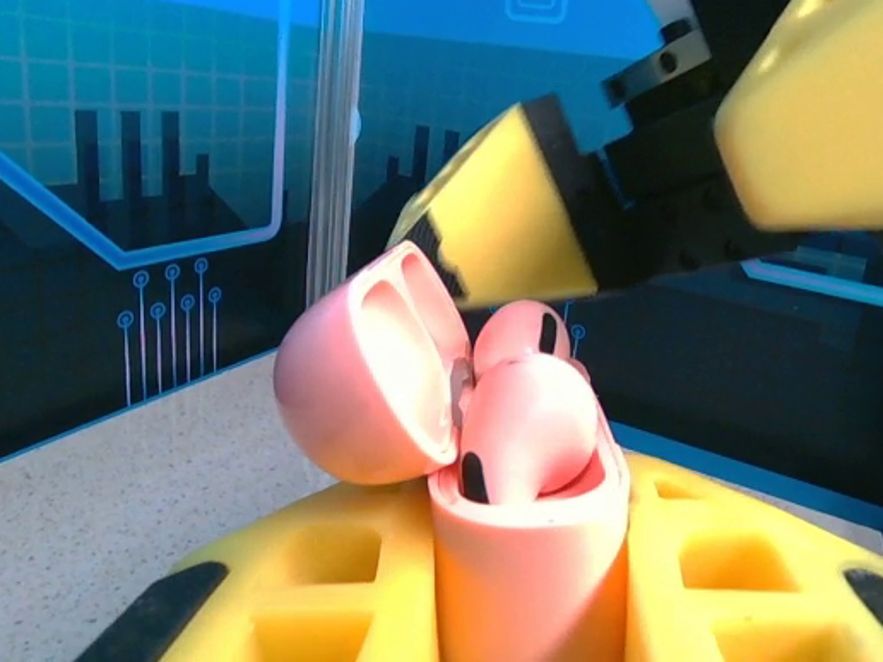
Set the gripper width for the pink earbud located at (533,414): how wide is it? Close to 1.4 cm.
0.8 cm of clearance, enough for the lid located at (373,363)? Answer yes or no. No.
What's the as-the-crow-flies distance from the pink earbud located at (533,414) to the lid located at (373,363)? Somewhere around 1.7 cm.
